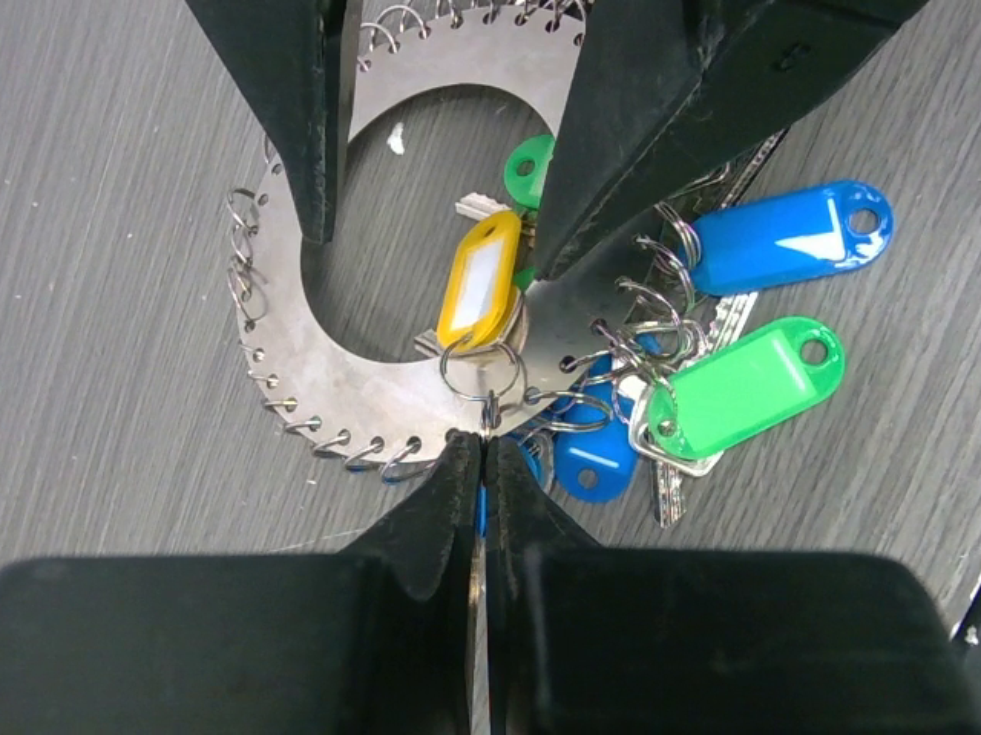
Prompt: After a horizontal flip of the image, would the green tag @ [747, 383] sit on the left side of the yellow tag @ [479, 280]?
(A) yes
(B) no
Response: (A)

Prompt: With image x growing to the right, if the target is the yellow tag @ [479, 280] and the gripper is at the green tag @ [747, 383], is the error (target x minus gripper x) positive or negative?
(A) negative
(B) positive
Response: (A)

